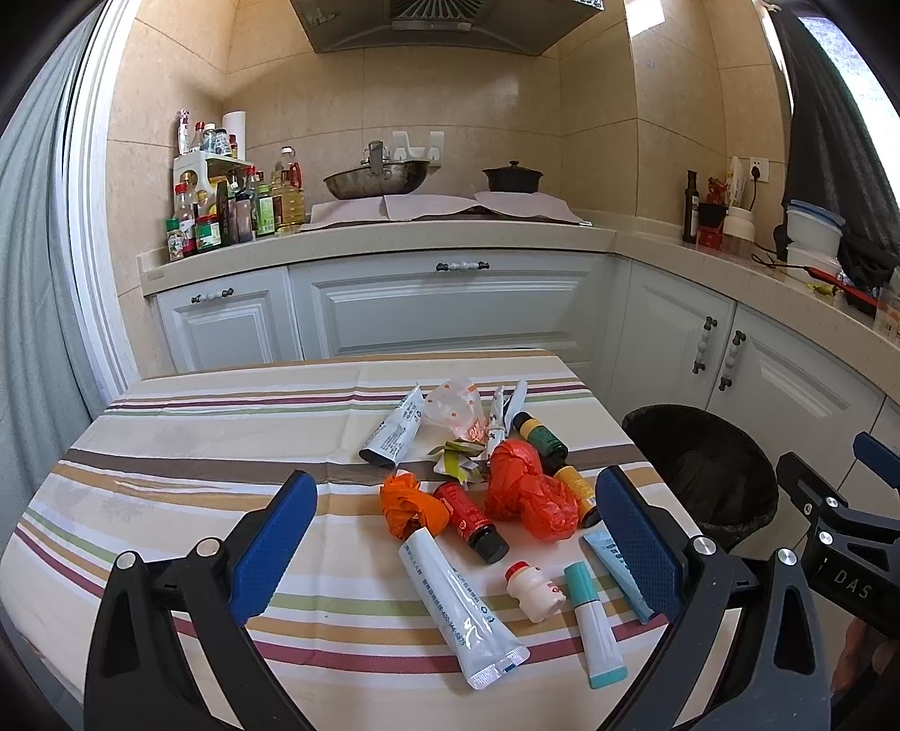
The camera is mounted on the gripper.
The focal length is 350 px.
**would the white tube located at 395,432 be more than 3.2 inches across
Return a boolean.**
False

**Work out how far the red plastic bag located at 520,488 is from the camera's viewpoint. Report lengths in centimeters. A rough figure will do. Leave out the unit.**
23

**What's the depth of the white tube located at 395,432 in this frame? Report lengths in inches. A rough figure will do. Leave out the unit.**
12

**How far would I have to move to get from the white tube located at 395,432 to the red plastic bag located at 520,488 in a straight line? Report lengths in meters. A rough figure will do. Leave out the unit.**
0.13

